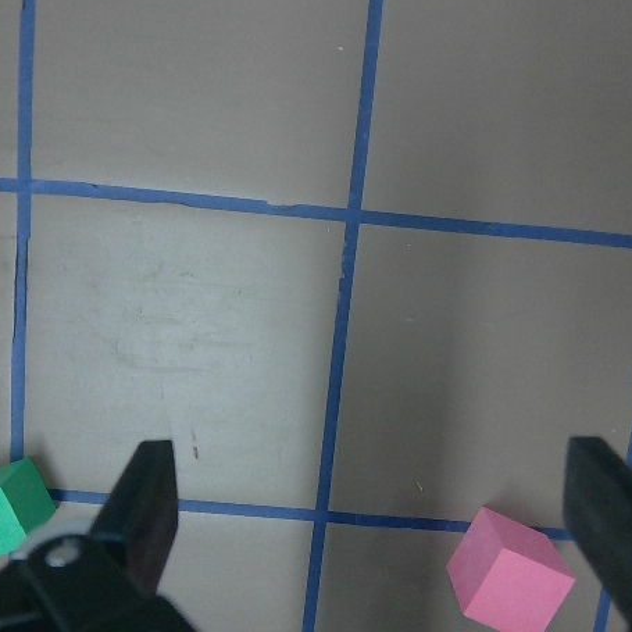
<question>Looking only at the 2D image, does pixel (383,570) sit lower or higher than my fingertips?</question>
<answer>In the 2D image, pixel (383,570) appears lower than the fingertips.</answer>
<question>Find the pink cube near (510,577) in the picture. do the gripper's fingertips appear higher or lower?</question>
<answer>The gripper's fingertips are higher in the picture.</answer>
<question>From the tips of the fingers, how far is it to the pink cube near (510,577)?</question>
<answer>Looks like 36.4cm.</answer>
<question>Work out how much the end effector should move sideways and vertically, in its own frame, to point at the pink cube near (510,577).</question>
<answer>It's 11.6cm right and 22.0cm down.</answer>
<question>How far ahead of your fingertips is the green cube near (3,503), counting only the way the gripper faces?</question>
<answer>Approximately 25.8cm.</answer>
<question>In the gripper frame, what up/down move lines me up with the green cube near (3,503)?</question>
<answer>Move the gripper 16.3cm down.</answer>
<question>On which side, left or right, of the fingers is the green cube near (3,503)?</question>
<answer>The green cube near (3,503)? left.</answer>
